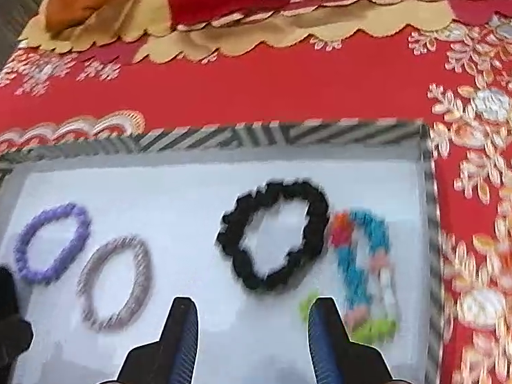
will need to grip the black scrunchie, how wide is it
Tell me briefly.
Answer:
About 6.2 cm, judging by the image.
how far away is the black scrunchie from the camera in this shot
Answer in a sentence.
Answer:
It's roughly 22.2 cm from the lens.
